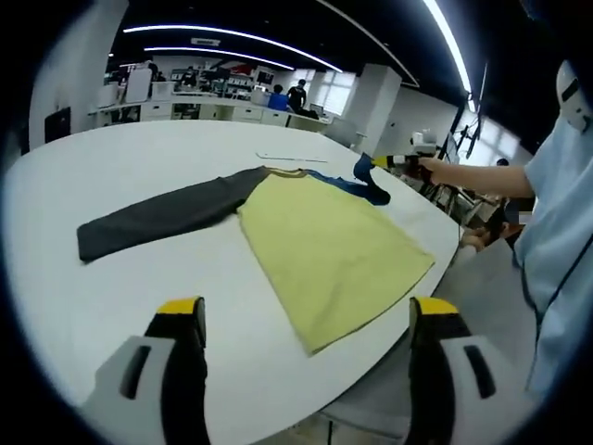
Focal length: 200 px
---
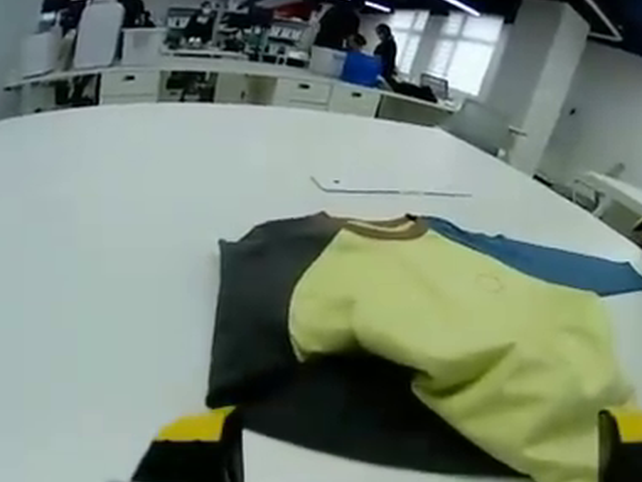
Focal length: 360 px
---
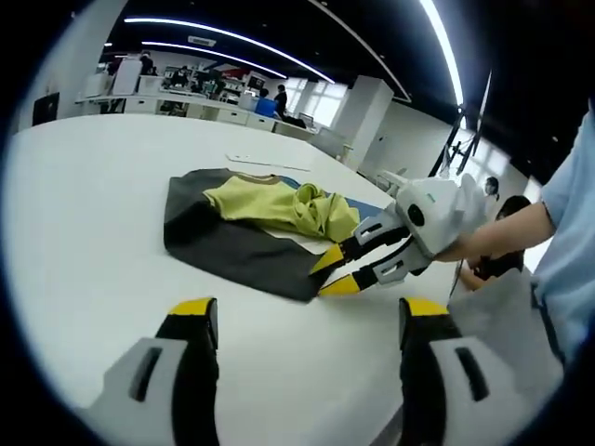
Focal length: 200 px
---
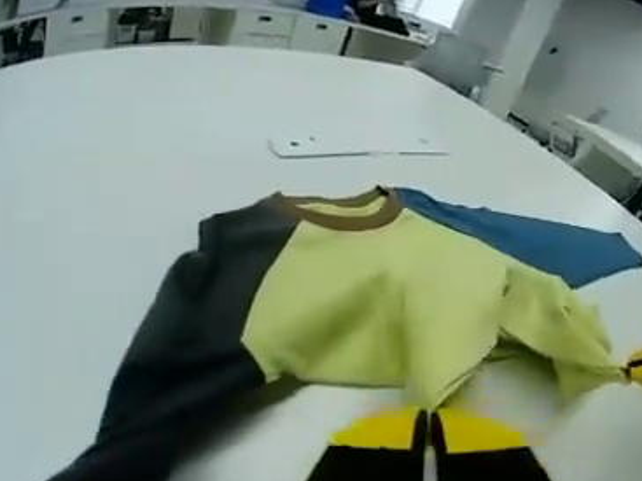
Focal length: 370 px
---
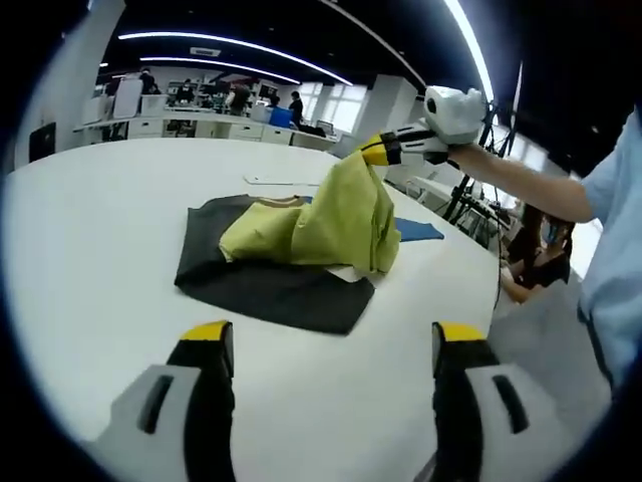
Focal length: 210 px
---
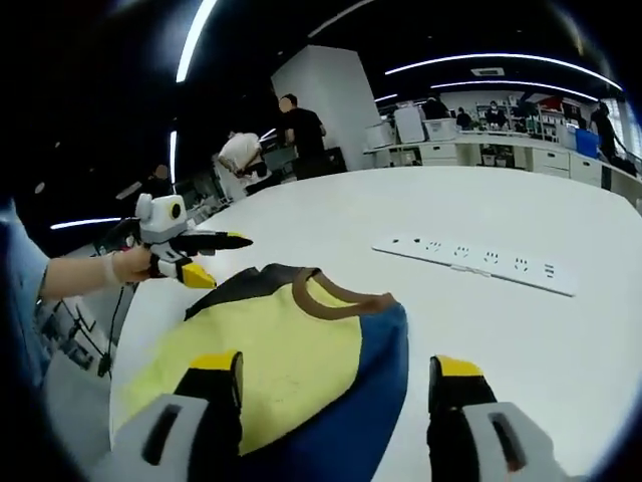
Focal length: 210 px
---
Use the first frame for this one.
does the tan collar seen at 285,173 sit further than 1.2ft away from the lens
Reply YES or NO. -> YES
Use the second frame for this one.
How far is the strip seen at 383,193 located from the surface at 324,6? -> 21.6ft
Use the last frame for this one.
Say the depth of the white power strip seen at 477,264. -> 0.7ft
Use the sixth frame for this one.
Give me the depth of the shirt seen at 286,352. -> 0.6ft
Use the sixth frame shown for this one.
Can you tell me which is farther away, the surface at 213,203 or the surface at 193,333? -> the surface at 213,203
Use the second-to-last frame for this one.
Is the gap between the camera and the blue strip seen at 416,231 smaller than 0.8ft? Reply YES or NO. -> NO
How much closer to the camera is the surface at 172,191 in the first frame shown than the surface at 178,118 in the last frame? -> 7.1ft
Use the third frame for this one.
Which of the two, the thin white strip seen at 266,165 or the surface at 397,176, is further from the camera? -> the surface at 397,176
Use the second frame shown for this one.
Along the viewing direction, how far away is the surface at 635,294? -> 1.2ft
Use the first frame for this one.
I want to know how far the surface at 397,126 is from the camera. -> 14.1ft
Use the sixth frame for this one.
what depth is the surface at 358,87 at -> 7.8ft
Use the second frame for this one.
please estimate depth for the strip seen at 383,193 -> 1.7ft
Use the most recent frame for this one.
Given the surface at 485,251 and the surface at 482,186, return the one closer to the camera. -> the surface at 485,251
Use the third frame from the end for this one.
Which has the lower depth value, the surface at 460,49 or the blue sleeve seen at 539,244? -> the blue sleeve seen at 539,244
